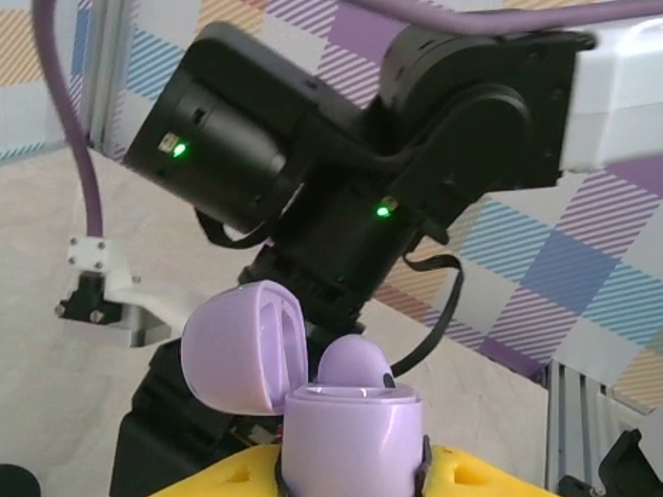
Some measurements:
the lilac charging case located at (351,477)-pixel (320,54) closer to camera: lilac charging case located at (351,477)
camera range to pixel (72,180) (cm): 70.9
Euclidean pixel (317,305)–the lilac charging case located at (351,477) (cm): 16.9
camera range to pixel (288,201) (cm): 22.9
distance camera to pixel (317,305) (cm): 24.0
lens-to-pixel (73,368) distance (cm): 46.7
pixel (94,148) distance to camera (cm): 84.0
est. distance pixel (320,54) to pixel (288,201) (cm): 52.8
